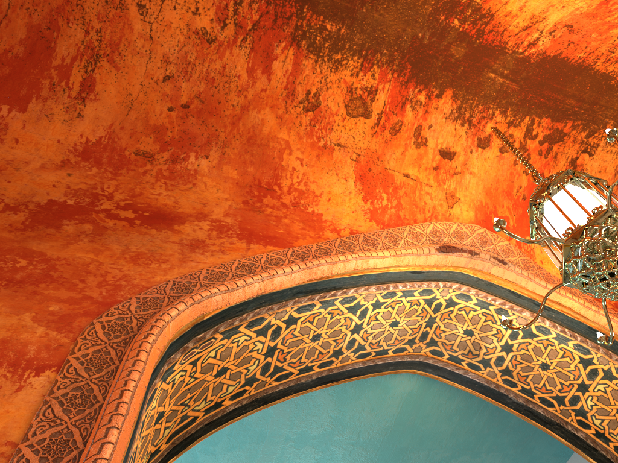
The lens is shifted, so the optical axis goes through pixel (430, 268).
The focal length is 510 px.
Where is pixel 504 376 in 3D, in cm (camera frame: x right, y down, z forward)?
(62, 92, 437)

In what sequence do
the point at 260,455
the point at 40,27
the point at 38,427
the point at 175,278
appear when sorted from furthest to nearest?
the point at 260,455 → the point at 40,27 → the point at 175,278 → the point at 38,427

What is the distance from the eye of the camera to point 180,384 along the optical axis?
2647 millimetres

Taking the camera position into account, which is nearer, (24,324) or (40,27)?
(24,324)

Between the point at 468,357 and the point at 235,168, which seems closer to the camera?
the point at 235,168

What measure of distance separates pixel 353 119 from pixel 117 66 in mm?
1564

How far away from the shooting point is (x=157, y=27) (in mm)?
3376

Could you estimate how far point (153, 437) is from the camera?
263 centimetres

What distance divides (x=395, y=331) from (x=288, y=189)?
1349 millimetres

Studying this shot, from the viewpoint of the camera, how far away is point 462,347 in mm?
4320

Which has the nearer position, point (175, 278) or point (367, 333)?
point (175, 278)

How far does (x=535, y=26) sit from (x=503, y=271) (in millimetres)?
1776

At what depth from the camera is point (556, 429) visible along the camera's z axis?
4.39 metres

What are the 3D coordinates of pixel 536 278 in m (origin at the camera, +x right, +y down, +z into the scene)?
(0.81, 0.08, 3.98)

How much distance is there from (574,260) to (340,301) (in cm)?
162

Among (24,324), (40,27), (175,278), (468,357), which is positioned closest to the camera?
(24,324)

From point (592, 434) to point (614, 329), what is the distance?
97cm

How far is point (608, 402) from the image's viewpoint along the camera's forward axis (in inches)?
162

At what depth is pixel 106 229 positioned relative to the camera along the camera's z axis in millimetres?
2743

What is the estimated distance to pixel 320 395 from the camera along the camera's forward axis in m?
4.47

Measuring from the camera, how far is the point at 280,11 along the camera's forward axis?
3.49 metres

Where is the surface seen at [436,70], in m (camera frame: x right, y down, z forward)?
(0.00, -1.51, 3.92)

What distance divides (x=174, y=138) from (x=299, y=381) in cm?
186
